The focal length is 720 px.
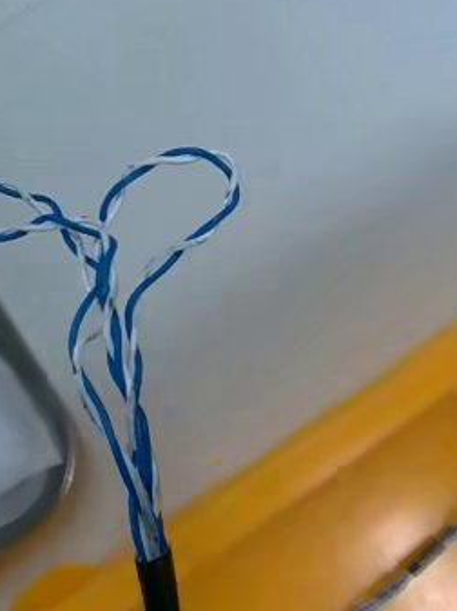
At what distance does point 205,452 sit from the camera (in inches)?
12.09

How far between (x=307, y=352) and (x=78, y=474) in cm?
11.1

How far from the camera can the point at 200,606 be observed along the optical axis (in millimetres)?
307

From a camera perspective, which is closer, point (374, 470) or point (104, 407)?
point (104, 407)

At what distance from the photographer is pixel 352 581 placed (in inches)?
12.58

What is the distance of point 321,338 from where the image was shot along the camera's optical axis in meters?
0.316

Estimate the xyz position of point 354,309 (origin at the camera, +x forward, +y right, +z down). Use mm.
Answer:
(318, 55, 2)

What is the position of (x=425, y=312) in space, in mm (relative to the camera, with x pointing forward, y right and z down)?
(324, 87, 4)

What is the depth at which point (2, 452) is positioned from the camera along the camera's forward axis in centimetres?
28.6

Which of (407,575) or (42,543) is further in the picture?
(407,575)

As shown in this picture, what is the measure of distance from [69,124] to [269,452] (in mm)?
161

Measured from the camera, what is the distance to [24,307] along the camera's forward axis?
291 mm

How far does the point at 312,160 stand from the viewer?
0.313m

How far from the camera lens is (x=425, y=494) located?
0.325 metres

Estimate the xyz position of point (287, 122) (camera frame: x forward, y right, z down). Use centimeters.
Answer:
(31.0, 2.5, -7.7)

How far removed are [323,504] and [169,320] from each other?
107mm

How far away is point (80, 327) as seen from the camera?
0.965 feet

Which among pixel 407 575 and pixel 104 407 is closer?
pixel 104 407

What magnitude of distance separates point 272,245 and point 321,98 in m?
0.066

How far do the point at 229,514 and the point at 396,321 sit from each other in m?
0.125

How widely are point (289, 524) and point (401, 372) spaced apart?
9.9 cm
